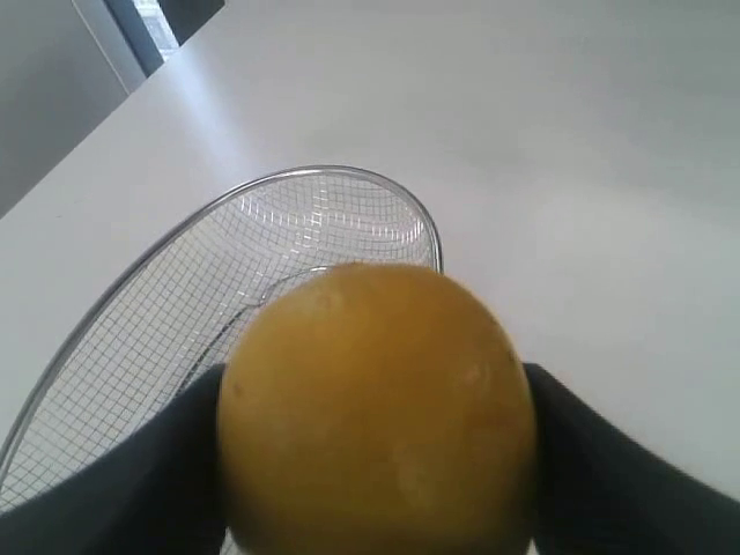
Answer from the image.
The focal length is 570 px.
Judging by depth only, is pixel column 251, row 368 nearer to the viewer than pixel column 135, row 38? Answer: yes
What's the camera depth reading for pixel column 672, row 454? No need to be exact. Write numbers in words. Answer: twenty-nine centimetres
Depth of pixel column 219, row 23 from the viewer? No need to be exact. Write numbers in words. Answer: seventy-seven centimetres
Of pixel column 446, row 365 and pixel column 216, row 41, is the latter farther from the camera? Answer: yes
